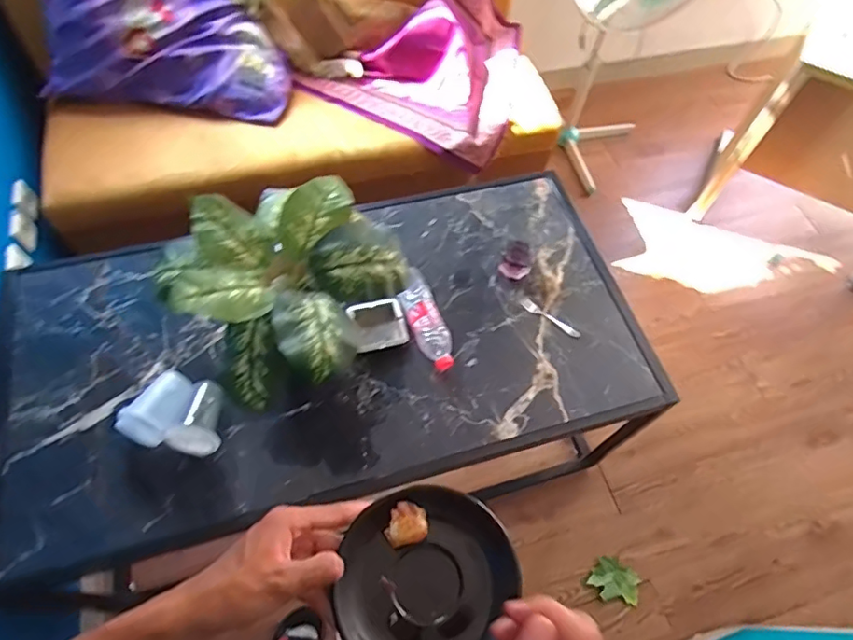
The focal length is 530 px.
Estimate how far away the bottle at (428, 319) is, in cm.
107.5
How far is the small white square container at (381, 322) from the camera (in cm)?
108.0
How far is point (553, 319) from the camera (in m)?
1.119
